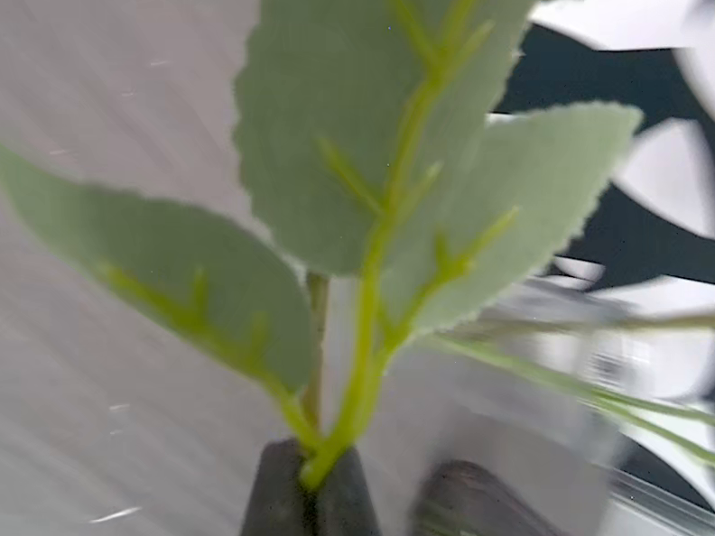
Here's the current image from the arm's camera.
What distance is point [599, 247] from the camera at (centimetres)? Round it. 58
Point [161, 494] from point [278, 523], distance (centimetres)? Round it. 32
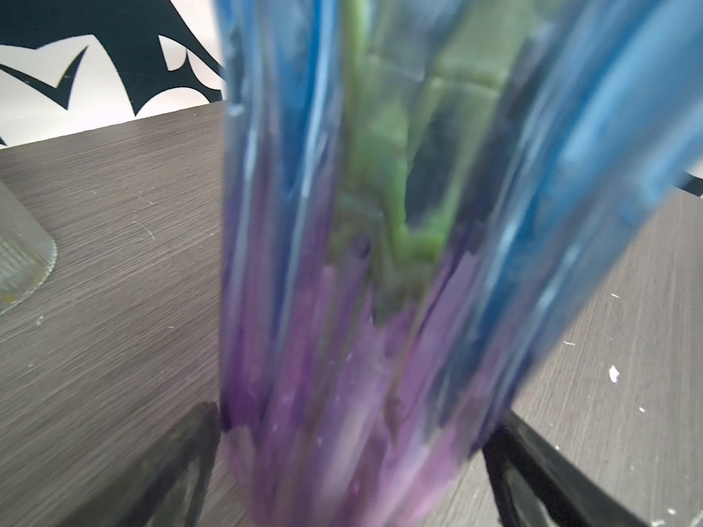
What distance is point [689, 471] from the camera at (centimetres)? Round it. 18
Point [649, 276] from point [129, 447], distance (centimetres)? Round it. 43
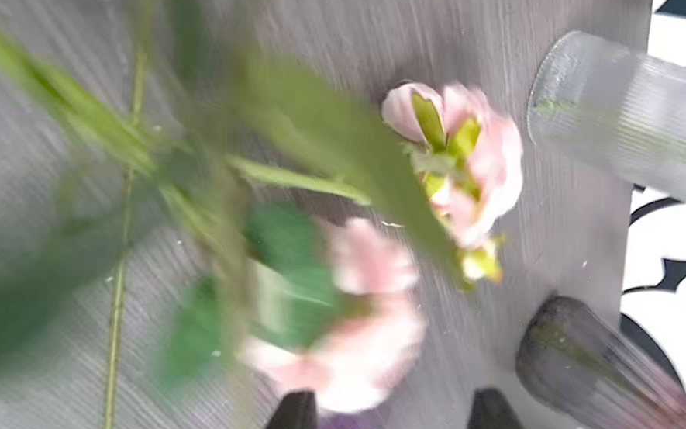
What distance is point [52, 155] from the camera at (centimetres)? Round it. 18
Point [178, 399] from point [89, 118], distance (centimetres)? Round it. 14
